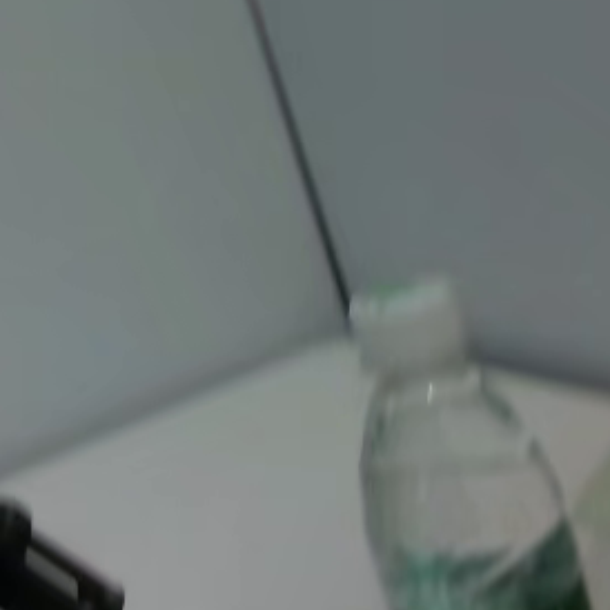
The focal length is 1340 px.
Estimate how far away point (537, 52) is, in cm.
71.7
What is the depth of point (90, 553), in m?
0.741
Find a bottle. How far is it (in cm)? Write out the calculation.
Position in the image: (479, 557)
Endpoints: (369, 539), (557, 485)
Size in pixels = sqrt((557 - 369)**2 + (539 - 485)**2) = 196 px
Real size ~ 5.8 cm
Distance from the camera = focal length * real size / size in pixels = 1340 * 5.8 / 196 = 39.7 cm
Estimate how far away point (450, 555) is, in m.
0.389
